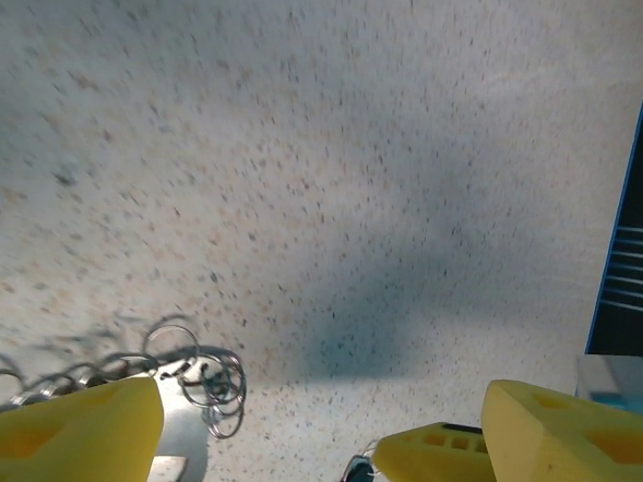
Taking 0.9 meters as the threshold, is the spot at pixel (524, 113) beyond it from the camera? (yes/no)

No.

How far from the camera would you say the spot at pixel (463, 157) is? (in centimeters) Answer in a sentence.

The camera is separated from the spot at pixel (463, 157) by 31 centimeters.

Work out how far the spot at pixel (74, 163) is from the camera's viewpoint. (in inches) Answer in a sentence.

The range from the camera to the spot at pixel (74, 163) is 6 inches.

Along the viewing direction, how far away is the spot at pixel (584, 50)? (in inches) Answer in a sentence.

The spot at pixel (584, 50) lies at roughly 17 inches from the camera.

